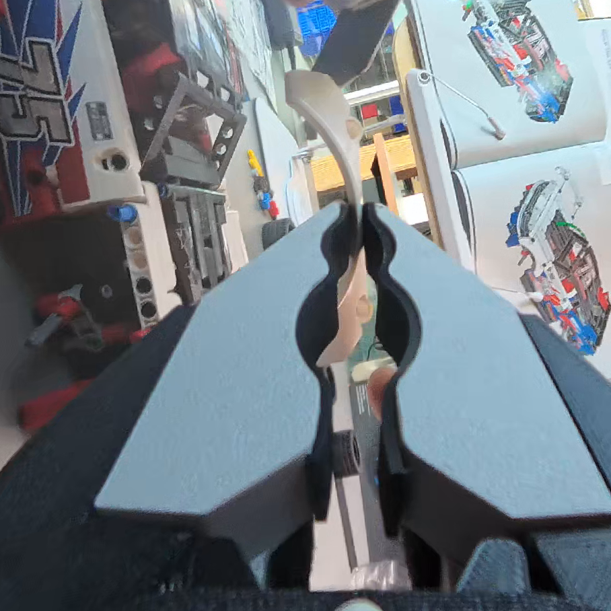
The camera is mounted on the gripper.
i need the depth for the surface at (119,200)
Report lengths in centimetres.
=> 18.2 centimetres
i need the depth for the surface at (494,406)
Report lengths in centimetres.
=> 7.6 centimetres
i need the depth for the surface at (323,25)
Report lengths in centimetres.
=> 82.7 centimetres
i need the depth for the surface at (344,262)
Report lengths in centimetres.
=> 12.9 centimetres
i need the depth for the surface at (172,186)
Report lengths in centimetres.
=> 20.1 centimetres
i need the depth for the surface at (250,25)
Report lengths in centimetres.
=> 56.5 centimetres
